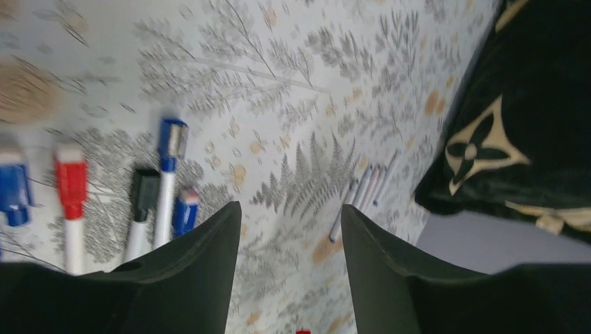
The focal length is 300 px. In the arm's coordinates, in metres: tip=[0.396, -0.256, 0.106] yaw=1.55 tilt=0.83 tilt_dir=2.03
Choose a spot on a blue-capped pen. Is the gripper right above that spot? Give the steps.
Blue-capped pen: pixel (187, 200)
Spot straight below the gripper: (197, 146)
Gap right in the picture ≈ -0.018 m
Gap up in the picture ≈ -0.031 m
Picture right, in the arm's axes = (cos(yaw), sin(yaw)) = (cos(1.55), sin(1.55)) = (0.021, 1.000)
Picture up, in the arm's axes = (-sin(yaw), cos(yaw)) = (-1.000, 0.021)
Move = gap right × picture right + gap up × picture up = -0.018 × (0.021, 1.000) + (-0.031) × (-1.000, 0.021) = (0.031, -0.019) m
Goal = tip + move = (0.396, -0.256) + (0.031, -0.019) = (0.427, -0.275) m
Distance to move = √(0.031² + (-0.019)²) = 0.036 m
Lined up (within 0.02 m)? 0.036 ≥ 0.02, so no
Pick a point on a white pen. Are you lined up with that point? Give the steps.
White pen: pixel (351, 191)
Spot straight below the gripper: (197, 146)
Gap right in the picture ≈ 0.186 m
Gap up in the picture ≈ -0.122 m
Picture right, in the arm's axes = (cos(yaw), sin(yaw)) = (cos(1.55), sin(1.55)) = (0.021, 1.000)
Picture up, in the arm's axes = (-sin(yaw), cos(yaw)) = (-1.000, 0.021)
Move = gap right × picture right + gap up × picture up = 0.186 × (0.021, 1.000) + (-0.122) × (-1.000, 0.021) = (0.126, 0.183) m
Goal = tip + move = (0.396, -0.256) + (0.126, 0.183) = (0.522, -0.073) m
Distance to move = √(0.126² + 0.183²) = 0.222 m
Lined up (within 0.02 m)? 0.222 ≥ 0.02, so no
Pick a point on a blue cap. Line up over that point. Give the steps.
Blue cap: pixel (15, 189)
Spot straight below the gripper: (197, 146)
Gap right in the picture ≈ -0.096 m
Gap up in the picture ≈ 0.014 m (measured parallel to the ground, though from here the point appears below the landing spot)
Picture right, in the arm's axes = (cos(yaw), sin(yaw)) = (cos(1.55), sin(1.55)) = (0.021, 1.000)
Picture up, in the arm's axes = (-sin(yaw), cos(yaw)) = (-1.000, 0.021)
Move = gap right × picture right + gap up × picture up = -0.096 × (0.021, 1.000) + 0.014 × (-1.000, 0.021) = (-0.016, -0.096) m
Goal = tip + move = (0.396, -0.256) + (-0.016, -0.096) = (0.380, -0.352) m
Distance to move = √((-0.016)² + (-0.096)²) = 0.097 m
Lined up before moving (within 0.02 m)? 0.097 ≥ 0.02, so no
